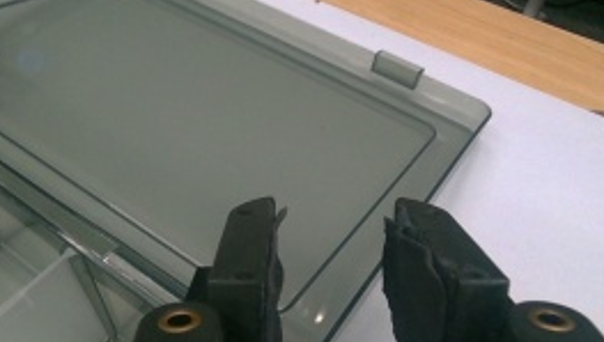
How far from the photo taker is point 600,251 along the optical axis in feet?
0.536

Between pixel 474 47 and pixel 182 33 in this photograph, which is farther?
pixel 474 47

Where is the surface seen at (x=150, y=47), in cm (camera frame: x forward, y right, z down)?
(20.8, -6.2, -5.1)

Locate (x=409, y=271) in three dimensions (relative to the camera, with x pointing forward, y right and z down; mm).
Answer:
(84, 18, 17)

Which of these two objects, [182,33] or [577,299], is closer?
[577,299]

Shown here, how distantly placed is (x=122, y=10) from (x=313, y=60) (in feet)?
0.292

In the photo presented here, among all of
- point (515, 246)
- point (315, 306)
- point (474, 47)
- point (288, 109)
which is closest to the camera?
point (315, 306)

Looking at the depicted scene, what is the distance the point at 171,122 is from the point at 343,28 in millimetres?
101

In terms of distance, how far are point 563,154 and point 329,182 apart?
0.095m

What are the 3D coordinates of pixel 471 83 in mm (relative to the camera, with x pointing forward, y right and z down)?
(217, 72, -37)

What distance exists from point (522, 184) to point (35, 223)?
15.6cm

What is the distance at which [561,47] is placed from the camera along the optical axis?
0.282 m

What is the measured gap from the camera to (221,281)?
0.231 ft

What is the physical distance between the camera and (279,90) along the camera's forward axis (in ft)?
0.649

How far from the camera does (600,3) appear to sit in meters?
1.669

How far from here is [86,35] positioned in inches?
8.14

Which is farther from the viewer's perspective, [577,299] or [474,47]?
[474,47]

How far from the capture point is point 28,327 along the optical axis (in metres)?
0.096

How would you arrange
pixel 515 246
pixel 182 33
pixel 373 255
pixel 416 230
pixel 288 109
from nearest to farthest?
pixel 416 230 → pixel 373 255 → pixel 515 246 → pixel 288 109 → pixel 182 33

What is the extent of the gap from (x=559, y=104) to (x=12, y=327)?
211mm

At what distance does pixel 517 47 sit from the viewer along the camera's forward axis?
0.279 meters

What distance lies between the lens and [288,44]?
8.65 inches

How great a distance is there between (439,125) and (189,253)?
11.1cm
